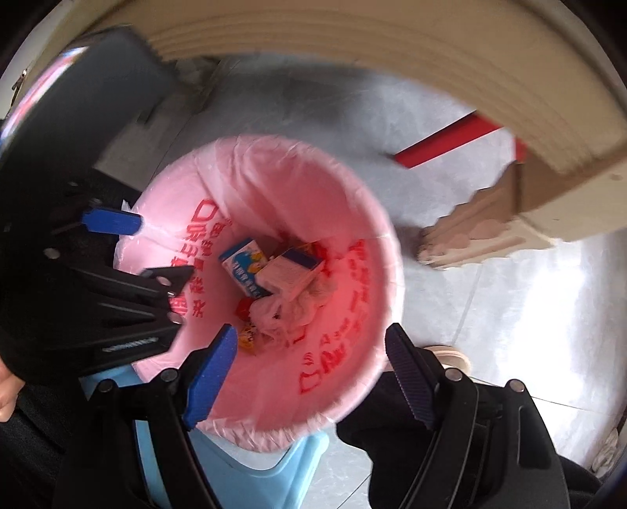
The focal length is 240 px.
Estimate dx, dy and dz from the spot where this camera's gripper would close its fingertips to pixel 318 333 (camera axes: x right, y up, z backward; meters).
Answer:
(0.009, -0.052, -0.168)

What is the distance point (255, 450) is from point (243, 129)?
0.597m

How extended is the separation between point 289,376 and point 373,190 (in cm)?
37.3

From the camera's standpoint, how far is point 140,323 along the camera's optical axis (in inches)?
3.23

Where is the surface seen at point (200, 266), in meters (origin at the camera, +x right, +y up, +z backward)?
(-0.153, -0.003, -0.312)

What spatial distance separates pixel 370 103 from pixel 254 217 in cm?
43.1

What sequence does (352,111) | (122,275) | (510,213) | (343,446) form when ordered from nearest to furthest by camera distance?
(122,275)
(510,213)
(343,446)
(352,111)

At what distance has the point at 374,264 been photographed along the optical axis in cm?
17.9

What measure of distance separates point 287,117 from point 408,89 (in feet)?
1.120

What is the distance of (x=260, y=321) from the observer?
345 mm

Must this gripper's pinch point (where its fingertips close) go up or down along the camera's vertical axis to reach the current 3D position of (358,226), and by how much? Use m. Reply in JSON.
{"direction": "up", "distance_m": 0.065}

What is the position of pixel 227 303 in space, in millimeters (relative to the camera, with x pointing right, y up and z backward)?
(-128, -60, -352)

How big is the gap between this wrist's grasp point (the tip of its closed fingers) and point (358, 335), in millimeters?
78

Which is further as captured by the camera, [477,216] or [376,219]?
[477,216]

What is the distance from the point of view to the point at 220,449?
21.6 cm

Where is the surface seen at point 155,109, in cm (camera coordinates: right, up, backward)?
(-51.0, 51.0, -54.6)

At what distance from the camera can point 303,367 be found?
24.0cm

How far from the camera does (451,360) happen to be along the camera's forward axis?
352 mm

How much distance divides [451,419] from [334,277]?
0.309 metres

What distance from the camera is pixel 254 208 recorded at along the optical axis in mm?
285

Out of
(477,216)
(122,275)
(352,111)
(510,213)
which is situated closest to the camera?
(122,275)

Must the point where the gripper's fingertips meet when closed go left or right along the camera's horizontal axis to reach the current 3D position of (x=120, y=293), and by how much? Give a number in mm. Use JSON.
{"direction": "left", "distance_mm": 84}

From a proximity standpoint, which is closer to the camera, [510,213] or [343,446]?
[510,213]

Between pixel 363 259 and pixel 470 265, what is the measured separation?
0.349 metres

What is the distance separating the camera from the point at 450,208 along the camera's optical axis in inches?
17.04

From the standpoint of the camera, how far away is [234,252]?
354 millimetres

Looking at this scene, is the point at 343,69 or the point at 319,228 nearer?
the point at 319,228
